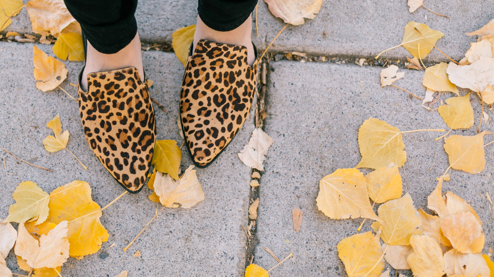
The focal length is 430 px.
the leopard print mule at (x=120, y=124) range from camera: 49 centimeters
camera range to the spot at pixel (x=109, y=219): 52 centimeters
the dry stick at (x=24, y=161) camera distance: 54 centimeters
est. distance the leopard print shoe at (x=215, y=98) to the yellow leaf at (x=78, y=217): 21 centimeters
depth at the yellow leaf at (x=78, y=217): 51 centimeters
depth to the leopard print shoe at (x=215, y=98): 51 centimeters
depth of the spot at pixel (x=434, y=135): 56 centimeters
